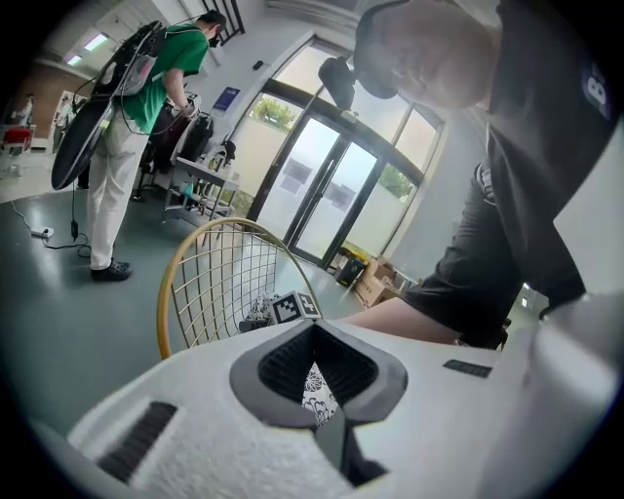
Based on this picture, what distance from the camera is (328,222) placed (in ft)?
8.13

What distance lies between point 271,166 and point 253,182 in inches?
15.72

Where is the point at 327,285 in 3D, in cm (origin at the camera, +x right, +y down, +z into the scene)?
(23.0, 53.9, 209.8)

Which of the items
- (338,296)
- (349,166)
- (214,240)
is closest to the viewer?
(214,240)

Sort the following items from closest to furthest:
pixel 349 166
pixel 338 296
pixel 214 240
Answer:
pixel 214 240 < pixel 338 296 < pixel 349 166

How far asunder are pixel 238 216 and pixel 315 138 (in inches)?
72.17

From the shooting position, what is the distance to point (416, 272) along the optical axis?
7.979 ft

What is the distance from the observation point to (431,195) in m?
2.10

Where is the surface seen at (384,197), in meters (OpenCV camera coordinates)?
(1.312, -0.914, 2.395)

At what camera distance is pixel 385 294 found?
5.899 feet

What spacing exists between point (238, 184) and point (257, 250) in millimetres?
906

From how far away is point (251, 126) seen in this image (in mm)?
1928

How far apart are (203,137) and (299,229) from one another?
200.8cm

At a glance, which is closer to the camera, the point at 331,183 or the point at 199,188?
the point at 199,188

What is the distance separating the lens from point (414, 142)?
84.04 inches

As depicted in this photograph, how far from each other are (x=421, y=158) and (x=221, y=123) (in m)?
3.49

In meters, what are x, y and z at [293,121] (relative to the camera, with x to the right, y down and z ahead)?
(-0.288, -2.110, 1.978)

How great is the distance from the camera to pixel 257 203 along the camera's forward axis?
2259mm

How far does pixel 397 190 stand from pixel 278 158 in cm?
214.4

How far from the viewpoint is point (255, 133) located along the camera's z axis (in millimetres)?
1974

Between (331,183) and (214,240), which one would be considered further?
(331,183)

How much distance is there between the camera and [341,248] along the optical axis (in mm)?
2522

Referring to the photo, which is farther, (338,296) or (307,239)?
(307,239)
